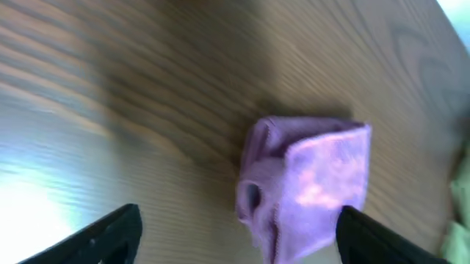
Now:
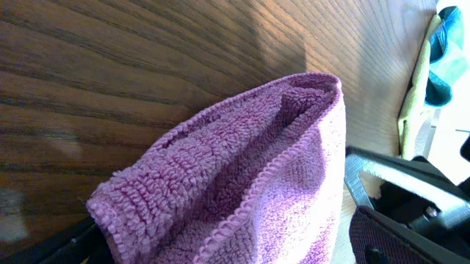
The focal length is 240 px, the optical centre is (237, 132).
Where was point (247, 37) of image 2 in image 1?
[323, 100]
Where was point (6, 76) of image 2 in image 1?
[249, 103]
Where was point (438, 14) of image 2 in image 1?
out of view
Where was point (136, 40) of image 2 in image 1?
[282, 96]
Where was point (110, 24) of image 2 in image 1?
[276, 90]
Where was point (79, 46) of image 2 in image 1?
[267, 96]
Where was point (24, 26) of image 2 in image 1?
[257, 89]
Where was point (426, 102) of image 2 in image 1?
out of view
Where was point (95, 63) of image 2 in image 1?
[269, 102]
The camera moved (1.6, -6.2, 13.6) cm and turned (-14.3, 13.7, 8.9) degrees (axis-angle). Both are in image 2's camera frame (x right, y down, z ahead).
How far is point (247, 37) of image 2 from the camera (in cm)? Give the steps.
Same point in image 1: (323, 100)
Lens distortion: small
Without the rotation = (323, 100) rotated by (14.3, -13.7, -8.9) degrees = (255, 30)
Shift in x = 255 - 247 = 8 px, too small to triangulate
Estimated depth ~ 12.6 cm
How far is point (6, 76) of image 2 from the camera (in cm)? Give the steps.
Same point in image 1: (249, 103)
Lens distortion: small
Without the rotation = (249, 103) rotated by (14.3, -13.7, -8.9) degrees = (180, 41)
Shift in x = 180 - 6 = 174 px
Pixels from centre = 180 - 237 = -57 px
Depth = (focal length * move right - pixels from centre * move ahead) / shift = (240 * 1.6 - (-57) * 13.6) / 174 = (384 - (-775.2)) / 174 = 1159.2 / 174 = 6.7 cm
